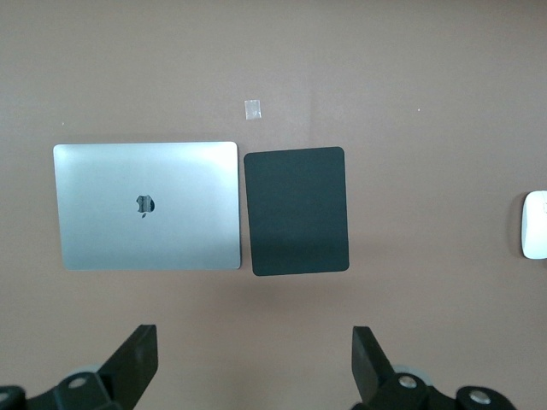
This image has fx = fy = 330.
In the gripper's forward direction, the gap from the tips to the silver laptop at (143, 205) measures 38.6 cm.
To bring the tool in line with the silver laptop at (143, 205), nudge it left.
